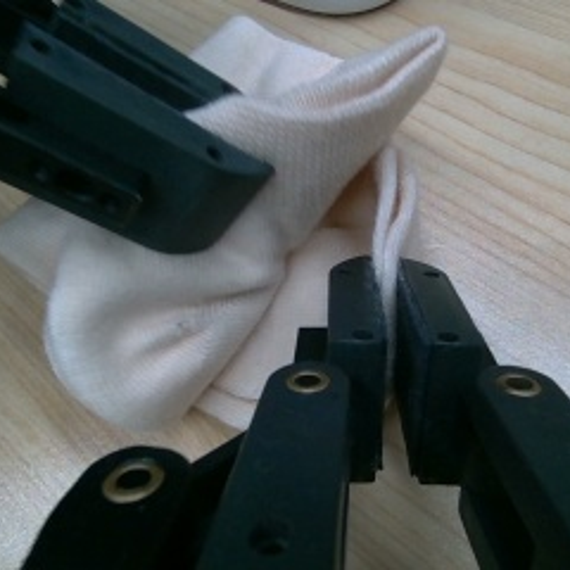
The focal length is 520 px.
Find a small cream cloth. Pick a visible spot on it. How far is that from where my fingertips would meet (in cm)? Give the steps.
Where the fingertips would meet: at (382, 314), depth ~ 11.2 cm
Small cream cloth: at (172, 326), depth ~ 9.0 cm
Forward = object depth - fingertip depth = 9.0 - 11.2 = -2.2 cm
Right of the fingertips ~ -3.8 cm
Down from the fingertips ~ 0.1 cm
Total distance = sqrt(forward**2 + right**2 + down**2) = sqrt((-2.2)**2 + (-3.8)**2 + 0.1**2) = 4.4 cm
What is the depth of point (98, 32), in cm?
8.4
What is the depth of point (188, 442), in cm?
9.8
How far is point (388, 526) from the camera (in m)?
0.096
